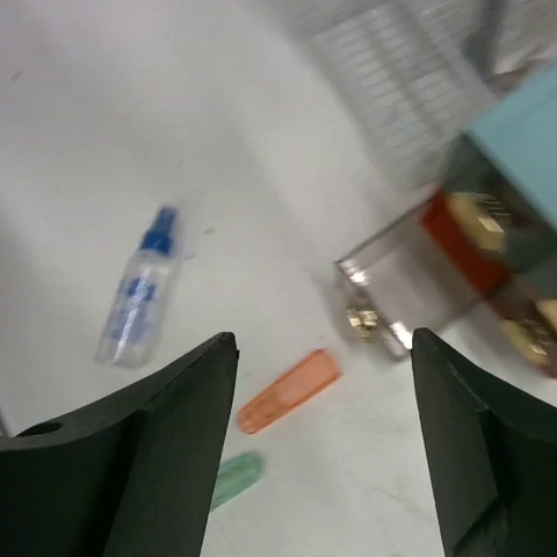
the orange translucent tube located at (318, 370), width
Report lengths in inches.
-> 1.0 inches.
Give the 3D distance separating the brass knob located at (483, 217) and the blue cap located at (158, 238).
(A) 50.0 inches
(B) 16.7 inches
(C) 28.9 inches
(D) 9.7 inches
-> D
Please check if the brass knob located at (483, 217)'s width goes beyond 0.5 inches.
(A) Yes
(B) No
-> A
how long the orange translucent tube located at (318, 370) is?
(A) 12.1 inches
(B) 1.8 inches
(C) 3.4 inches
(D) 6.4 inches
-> C
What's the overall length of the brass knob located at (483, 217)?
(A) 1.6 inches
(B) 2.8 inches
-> A
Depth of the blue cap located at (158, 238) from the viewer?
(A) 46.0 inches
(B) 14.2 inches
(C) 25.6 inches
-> B
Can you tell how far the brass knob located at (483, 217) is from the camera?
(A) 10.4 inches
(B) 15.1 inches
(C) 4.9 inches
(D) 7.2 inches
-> A
